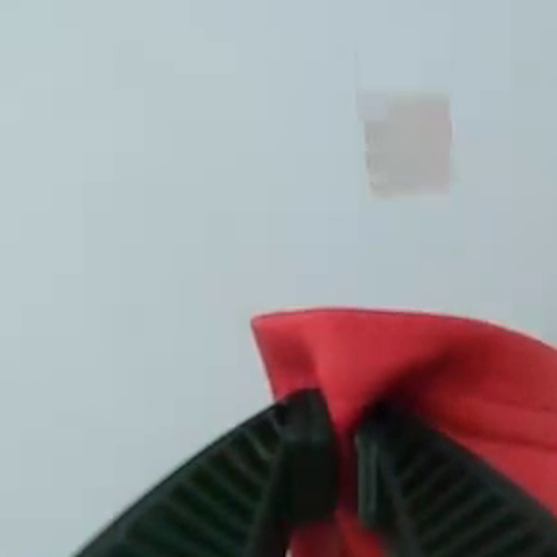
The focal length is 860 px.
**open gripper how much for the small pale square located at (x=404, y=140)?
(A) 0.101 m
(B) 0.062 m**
(B) 0.062 m

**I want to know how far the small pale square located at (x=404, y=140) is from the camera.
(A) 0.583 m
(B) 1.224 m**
(A) 0.583 m

